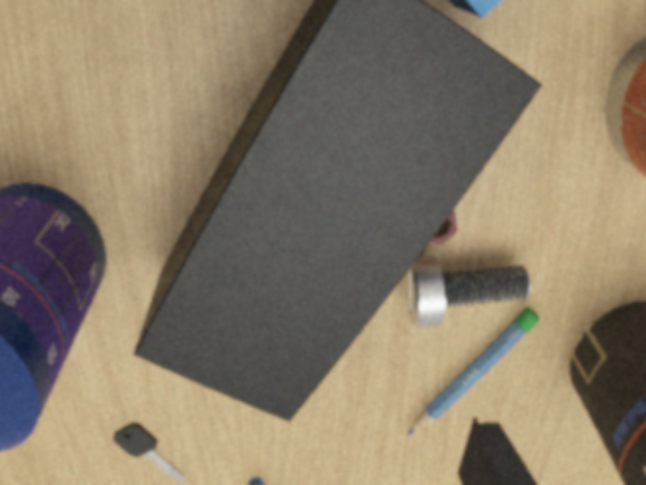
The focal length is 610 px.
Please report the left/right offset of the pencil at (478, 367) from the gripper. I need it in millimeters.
About 116mm right.

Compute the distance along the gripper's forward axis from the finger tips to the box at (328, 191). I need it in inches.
The box at (328, 191): 3.6in.

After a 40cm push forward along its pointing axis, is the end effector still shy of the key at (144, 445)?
no

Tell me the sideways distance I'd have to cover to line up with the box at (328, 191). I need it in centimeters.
I'd say 3.2cm right.

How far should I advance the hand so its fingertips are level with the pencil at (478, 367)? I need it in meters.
0.149m forward.

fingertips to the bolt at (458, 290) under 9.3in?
yes

